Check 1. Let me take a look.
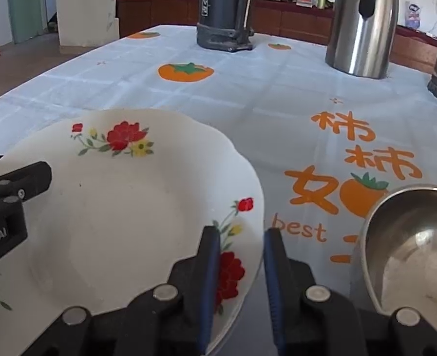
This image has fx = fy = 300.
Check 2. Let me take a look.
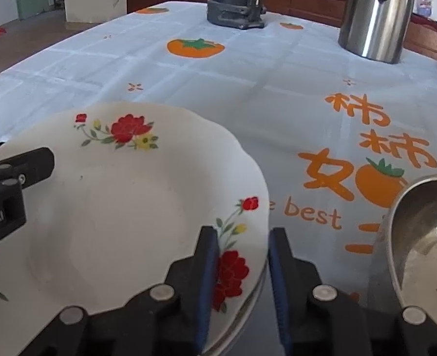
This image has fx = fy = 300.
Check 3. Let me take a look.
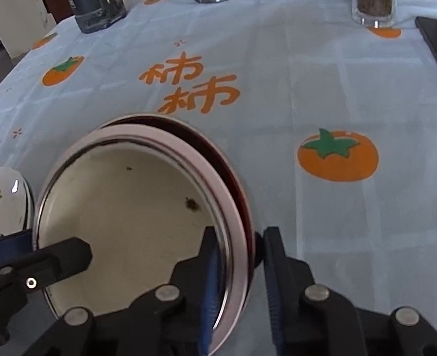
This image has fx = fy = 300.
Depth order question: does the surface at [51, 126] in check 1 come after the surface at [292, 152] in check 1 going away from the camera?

No

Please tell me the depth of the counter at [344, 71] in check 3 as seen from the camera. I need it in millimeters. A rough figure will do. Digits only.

278

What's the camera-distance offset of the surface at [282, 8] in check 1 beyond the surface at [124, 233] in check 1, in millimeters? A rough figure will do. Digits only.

1714

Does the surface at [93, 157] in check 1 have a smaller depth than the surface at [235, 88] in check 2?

Yes

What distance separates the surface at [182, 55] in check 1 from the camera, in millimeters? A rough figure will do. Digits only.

526

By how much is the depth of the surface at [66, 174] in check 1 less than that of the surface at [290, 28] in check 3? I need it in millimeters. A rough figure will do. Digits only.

180

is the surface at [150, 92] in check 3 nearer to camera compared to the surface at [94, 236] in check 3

No

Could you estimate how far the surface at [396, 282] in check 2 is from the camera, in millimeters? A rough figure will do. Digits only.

90

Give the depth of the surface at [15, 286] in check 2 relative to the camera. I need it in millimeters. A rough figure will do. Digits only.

127

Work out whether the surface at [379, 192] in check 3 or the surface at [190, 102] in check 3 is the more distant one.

surface at [190, 102] in check 3

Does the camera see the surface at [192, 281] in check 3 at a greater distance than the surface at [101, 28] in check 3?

No

